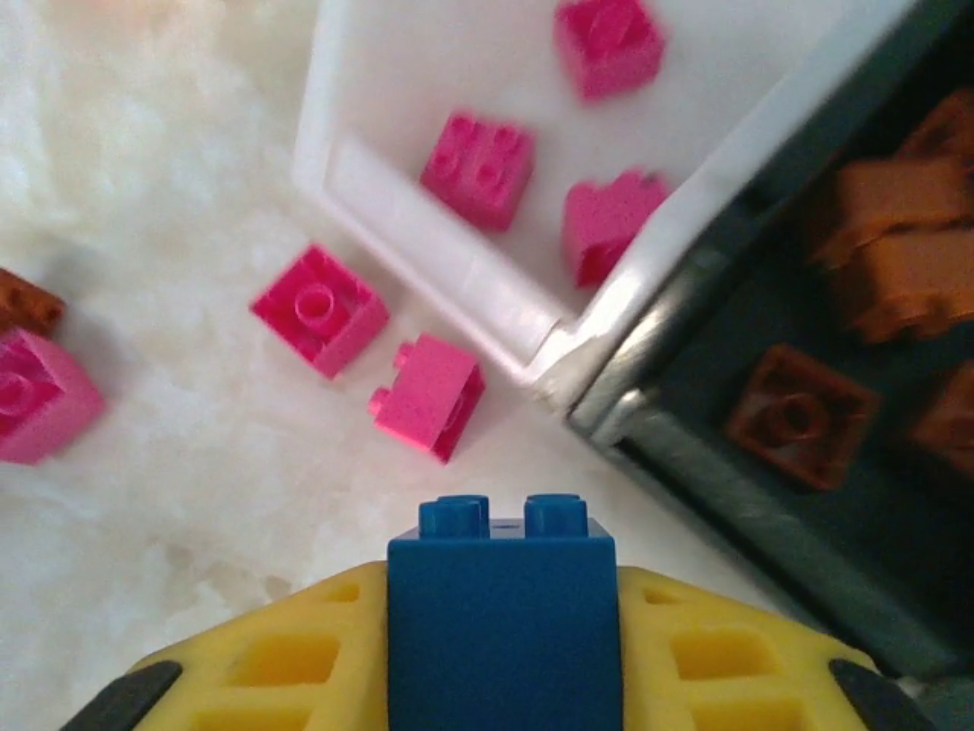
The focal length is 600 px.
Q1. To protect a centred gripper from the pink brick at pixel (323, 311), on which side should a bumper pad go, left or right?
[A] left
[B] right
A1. [A] left

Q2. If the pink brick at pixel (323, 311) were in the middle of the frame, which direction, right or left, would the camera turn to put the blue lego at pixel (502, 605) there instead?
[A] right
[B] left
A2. [A] right

